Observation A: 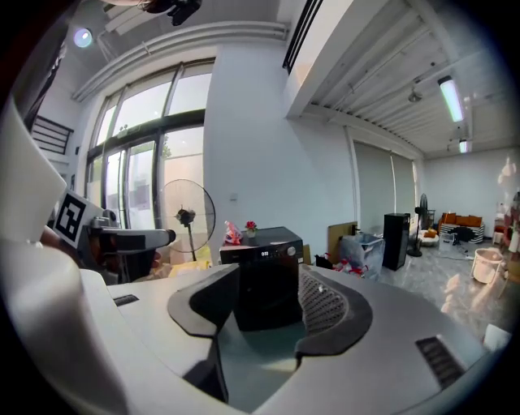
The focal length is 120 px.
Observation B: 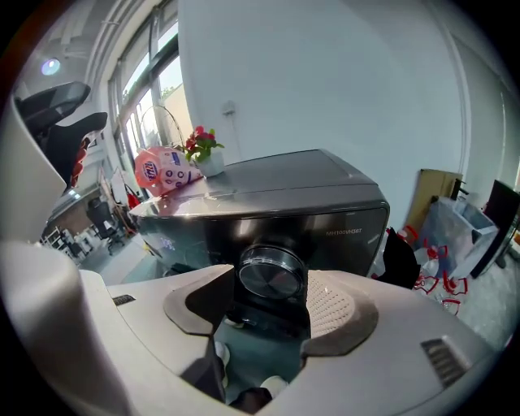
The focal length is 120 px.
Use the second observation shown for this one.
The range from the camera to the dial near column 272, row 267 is 0.09 m.
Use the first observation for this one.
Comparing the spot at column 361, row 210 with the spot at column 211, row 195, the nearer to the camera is the spot at column 211, row 195.
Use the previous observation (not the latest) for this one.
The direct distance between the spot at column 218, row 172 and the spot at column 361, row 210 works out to 2.59 m.
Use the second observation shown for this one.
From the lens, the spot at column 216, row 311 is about 0.07 m away.
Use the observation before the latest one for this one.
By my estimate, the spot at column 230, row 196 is 1.54 m from the camera.
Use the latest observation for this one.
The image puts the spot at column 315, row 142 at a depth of 0.69 m.
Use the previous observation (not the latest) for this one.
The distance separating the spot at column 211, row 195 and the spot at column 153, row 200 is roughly 1.19 m.
